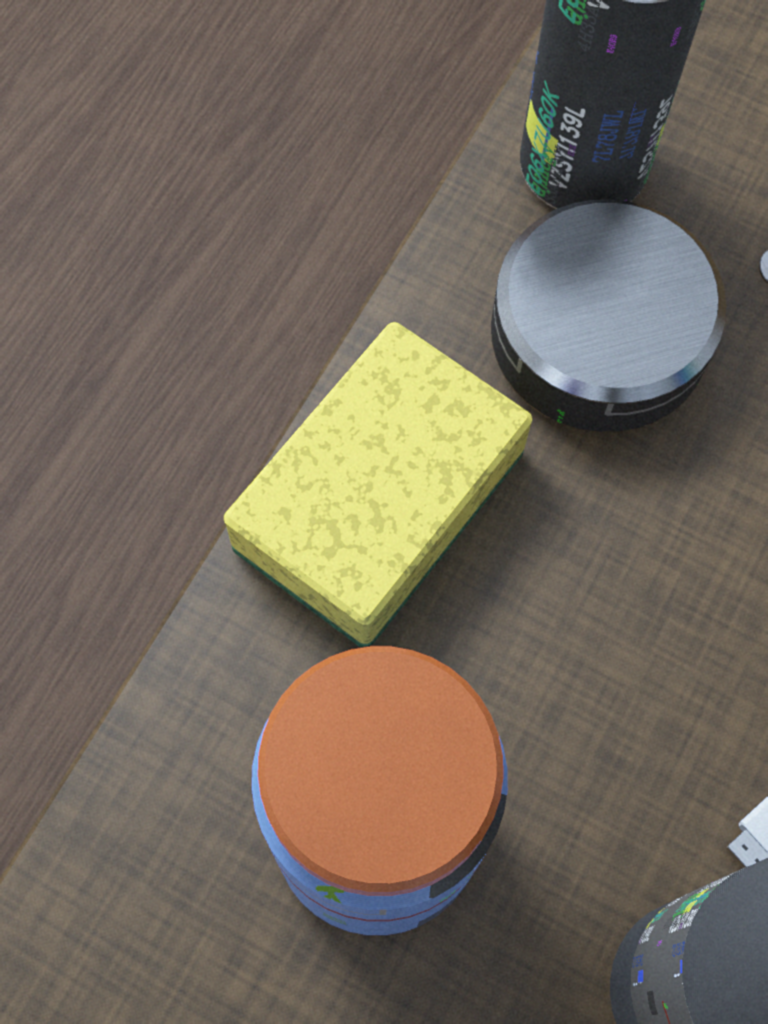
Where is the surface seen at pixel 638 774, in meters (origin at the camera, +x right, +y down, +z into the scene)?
(0.089, 0.092, 0.497)

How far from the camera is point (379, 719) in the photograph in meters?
0.378

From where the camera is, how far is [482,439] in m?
0.503

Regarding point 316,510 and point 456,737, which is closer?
point 456,737

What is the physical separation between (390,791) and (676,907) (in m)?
0.101

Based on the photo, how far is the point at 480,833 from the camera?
369mm

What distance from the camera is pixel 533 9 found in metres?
1.401

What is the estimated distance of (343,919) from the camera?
0.431 meters

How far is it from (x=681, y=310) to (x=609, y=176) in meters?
0.064

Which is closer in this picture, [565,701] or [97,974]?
[97,974]

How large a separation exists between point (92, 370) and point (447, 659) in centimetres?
81.8

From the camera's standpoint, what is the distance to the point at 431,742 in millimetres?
376

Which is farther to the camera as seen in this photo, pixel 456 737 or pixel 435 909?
pixel 435 909

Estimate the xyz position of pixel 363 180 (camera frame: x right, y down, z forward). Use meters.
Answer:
(-0.019, -0.309, 1.330)

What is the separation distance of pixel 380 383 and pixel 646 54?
0.143 meters

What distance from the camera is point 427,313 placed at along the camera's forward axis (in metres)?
0.559

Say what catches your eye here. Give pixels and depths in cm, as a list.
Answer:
- jar (379, 788): 37.2 cm

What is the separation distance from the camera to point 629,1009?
17.31 inches
